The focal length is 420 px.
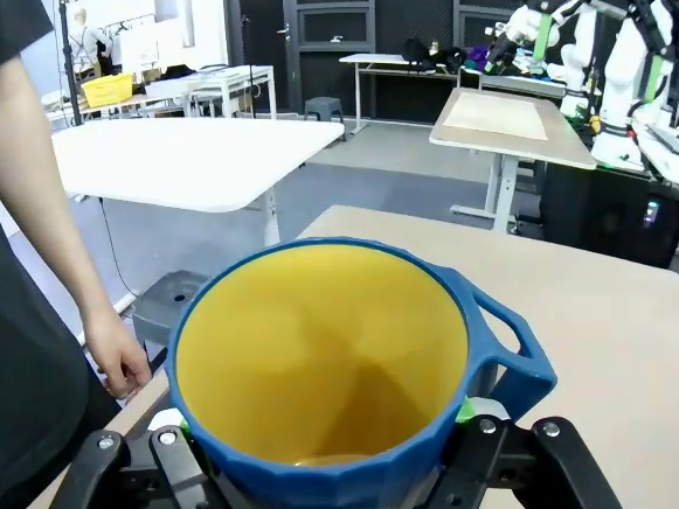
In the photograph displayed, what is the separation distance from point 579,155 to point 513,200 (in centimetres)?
136.1

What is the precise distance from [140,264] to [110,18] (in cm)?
456.7

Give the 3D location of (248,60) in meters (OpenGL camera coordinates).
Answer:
(-1.081, 2.331, -4.621)

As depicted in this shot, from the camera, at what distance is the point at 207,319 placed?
123 mm

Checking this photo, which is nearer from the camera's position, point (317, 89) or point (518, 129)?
point (518, 129)

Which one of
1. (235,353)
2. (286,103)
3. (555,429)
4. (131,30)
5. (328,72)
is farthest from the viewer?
(286,103)

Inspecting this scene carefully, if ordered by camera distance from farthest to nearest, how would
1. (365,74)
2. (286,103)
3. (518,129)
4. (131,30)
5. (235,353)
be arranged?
(286,103)
(365,74)
(131,30)
(518,129)
(235,353)

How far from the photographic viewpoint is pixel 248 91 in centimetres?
345.0

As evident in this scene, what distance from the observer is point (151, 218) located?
2630 millimetres

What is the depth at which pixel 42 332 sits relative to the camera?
0.328 m

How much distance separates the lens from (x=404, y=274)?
129 mm

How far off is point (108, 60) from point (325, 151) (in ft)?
9.270

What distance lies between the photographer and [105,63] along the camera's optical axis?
3914mm

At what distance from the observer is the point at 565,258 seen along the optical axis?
1.781ft

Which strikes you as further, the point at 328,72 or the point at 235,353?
the point at 328,72

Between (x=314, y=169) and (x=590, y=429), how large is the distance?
307.1 centimetres

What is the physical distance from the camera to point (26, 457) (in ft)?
0.923

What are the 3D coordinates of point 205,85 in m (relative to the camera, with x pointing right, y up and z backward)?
(-1.033, 1.306, -2.979)

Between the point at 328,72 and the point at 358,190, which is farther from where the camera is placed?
the point at 328,72

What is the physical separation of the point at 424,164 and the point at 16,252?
3.185 meters

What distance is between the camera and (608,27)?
5.165 feet

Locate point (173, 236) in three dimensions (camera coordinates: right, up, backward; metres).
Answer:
(-0.995, 0.109, -2.406)

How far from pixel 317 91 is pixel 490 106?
308.3cm
